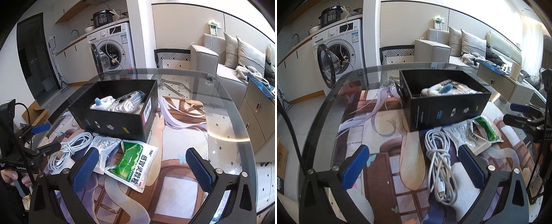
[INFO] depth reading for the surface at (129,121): 0.159 m
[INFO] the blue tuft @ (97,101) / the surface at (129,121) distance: 0.082 m
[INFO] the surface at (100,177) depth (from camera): 0.152 m
